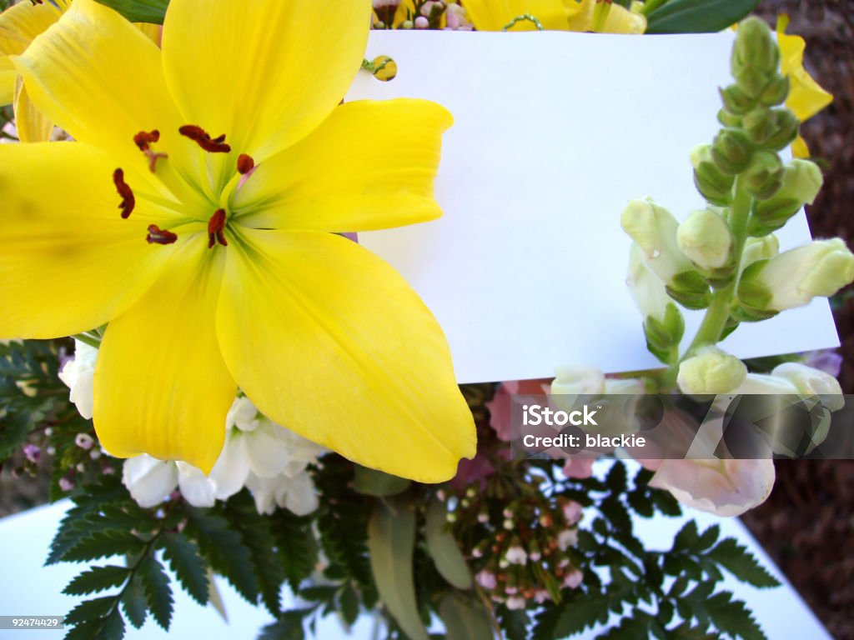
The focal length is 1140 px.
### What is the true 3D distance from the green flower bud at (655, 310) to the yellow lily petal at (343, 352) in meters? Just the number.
0.091

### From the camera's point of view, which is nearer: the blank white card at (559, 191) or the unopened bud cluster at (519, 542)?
blank white card

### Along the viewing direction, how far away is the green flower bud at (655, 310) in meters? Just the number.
0.322

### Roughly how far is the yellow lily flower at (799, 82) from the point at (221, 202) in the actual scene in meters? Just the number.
0.202

